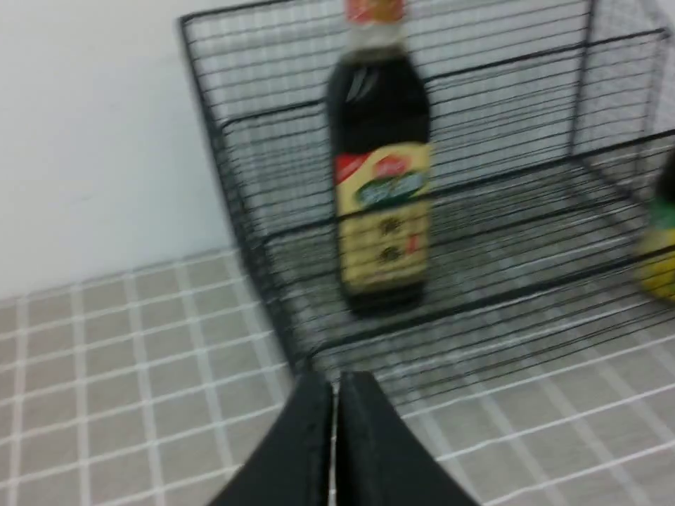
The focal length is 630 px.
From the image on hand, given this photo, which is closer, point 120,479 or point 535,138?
point 120,479

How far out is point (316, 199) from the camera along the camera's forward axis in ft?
2.08

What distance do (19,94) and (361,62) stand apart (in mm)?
291

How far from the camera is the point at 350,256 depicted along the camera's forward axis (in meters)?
0.45

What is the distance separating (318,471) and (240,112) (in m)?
0.51

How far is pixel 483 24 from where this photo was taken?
58.8cm

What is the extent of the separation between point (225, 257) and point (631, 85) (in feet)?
1.51

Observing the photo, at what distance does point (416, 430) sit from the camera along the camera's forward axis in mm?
456

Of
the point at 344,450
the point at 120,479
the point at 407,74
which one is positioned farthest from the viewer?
the point at 120,479

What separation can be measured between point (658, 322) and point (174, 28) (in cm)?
45.9

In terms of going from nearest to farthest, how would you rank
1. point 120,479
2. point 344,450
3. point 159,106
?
point 344,450, point 120,479, point 159,106

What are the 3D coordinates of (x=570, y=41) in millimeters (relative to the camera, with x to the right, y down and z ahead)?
(226, -206, 627)

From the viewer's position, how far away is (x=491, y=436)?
1.474 feet

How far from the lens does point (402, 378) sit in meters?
0.49

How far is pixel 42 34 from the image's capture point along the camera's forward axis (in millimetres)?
477

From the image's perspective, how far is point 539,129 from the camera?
0.67 metres

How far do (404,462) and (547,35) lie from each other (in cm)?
61.2

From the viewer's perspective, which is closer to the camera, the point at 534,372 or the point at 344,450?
the point at 344,450

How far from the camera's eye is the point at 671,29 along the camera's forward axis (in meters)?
0.65

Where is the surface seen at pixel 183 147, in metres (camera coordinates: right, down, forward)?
(-0.137, -0.094, 0.564)

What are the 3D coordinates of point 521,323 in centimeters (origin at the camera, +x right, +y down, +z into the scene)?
(15.4, 5.9, 53.8)

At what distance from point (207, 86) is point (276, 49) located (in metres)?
0.07

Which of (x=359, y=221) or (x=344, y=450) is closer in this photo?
(x=344, y=450)
